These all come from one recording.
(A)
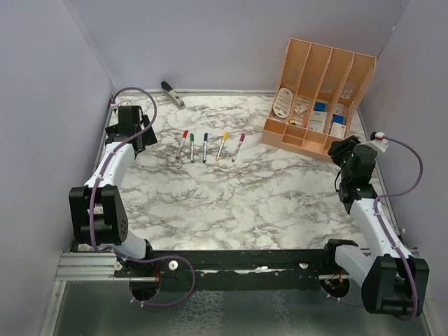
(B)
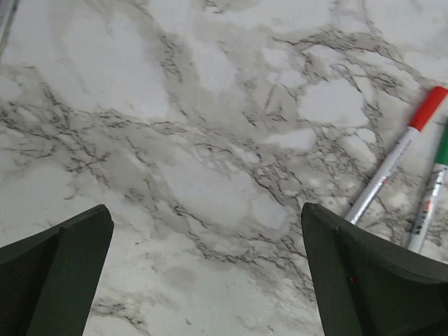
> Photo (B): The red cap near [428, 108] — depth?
about 0.263 m
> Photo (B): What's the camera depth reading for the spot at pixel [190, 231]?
about 0.269 m
